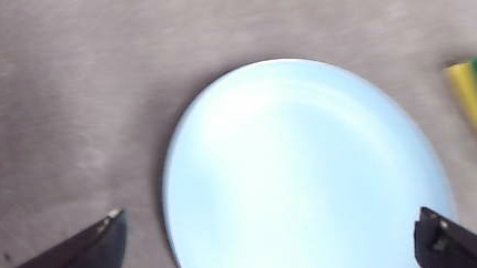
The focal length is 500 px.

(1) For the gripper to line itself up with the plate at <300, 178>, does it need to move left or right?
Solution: right
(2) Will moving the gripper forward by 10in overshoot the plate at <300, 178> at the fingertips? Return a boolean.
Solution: True
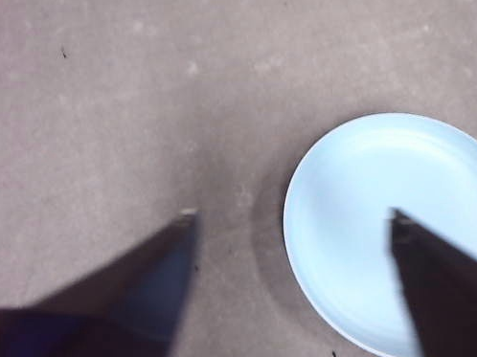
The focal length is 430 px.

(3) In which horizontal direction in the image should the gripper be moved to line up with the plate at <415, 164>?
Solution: right
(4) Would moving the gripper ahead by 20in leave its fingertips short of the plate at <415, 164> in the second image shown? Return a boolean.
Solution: False
